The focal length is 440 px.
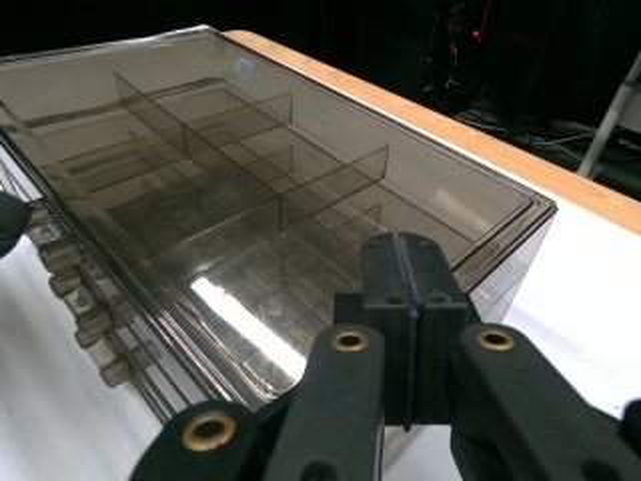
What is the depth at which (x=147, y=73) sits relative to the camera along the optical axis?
25.9 centimetres

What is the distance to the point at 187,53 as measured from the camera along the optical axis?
0.27 meters

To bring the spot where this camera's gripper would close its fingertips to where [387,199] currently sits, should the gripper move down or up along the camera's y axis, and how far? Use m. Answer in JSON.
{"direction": "up", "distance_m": 0.029}

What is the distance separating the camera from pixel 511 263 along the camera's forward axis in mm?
142

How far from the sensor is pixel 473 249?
0.409ft

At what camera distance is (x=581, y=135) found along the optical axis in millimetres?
1800

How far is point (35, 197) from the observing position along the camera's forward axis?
0.16 metres

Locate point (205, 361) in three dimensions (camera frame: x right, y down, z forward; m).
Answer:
(-0.022, 0.024, 0.087)

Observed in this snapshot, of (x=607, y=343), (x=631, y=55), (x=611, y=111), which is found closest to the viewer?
(x=607, y=343)

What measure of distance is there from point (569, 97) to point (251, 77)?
1.92m

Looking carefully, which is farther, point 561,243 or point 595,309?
point 561,243

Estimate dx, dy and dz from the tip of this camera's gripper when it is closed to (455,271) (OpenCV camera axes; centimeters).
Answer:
(1.7, 0.0, 0.2)

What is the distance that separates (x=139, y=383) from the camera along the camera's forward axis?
193mm

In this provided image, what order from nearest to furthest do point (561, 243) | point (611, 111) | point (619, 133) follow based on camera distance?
point (561, 243) < point (611, 111) < point (619, 133)

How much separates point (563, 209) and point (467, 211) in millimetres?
192

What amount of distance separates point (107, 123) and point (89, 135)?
0.040 feet

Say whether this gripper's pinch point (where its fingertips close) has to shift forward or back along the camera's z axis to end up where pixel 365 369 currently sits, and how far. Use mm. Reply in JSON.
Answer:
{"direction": "back", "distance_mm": 47}

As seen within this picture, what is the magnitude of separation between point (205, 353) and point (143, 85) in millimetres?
220

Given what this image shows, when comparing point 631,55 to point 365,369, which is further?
point 631,55

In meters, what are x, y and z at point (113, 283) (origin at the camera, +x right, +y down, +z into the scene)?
(-0.055, 0.012, 0.121)

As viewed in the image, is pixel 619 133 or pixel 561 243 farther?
pixel 619 133

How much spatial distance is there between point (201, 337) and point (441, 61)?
1.93 metres

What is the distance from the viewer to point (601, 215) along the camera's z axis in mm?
347

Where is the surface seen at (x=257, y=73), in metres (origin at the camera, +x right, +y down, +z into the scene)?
(-0.036, -0.099, 0.260)

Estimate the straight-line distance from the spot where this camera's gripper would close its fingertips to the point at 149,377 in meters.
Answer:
0.11

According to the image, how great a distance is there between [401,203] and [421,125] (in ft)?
0.86

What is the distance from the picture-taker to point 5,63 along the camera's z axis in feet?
0.70
